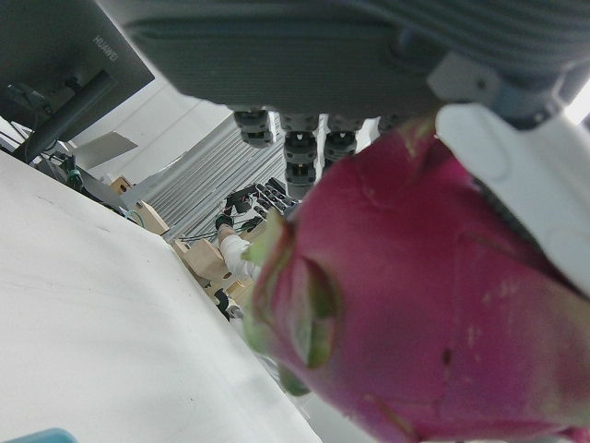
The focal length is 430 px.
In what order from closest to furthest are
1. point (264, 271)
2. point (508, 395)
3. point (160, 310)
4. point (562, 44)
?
point (562, 44) → point (508, 395) → point (264, 271) → point (160, 310)

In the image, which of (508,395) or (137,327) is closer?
(508,395)

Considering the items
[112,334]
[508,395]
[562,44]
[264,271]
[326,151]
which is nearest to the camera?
[562,44]

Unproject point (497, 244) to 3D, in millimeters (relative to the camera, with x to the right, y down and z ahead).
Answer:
(40, 5, 84)

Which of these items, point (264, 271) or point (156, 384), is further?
point (156, 384)

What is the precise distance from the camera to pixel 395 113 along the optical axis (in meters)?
0.096

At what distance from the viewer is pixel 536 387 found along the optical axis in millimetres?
83

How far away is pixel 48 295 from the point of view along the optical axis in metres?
0.514

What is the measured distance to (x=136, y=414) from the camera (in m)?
0.478

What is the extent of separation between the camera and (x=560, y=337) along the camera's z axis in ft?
0.268

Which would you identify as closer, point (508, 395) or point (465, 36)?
point (465, 36)

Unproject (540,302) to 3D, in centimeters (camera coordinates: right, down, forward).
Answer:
(4.6, 1.6, 8.1)

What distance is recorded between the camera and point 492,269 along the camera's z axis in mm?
83

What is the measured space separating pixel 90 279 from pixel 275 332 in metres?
0.615

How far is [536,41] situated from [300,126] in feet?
0.323

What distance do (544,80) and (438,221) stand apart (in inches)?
1.31

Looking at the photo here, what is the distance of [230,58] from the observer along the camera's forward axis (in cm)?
8.3

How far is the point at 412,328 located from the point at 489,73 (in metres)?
0.049

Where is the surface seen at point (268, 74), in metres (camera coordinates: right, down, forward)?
(-0.006, -0.029, 0.086)

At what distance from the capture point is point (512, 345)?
0.266 ft

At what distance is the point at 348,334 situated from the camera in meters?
0.095

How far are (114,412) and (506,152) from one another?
498mm

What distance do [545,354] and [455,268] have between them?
0.076ft
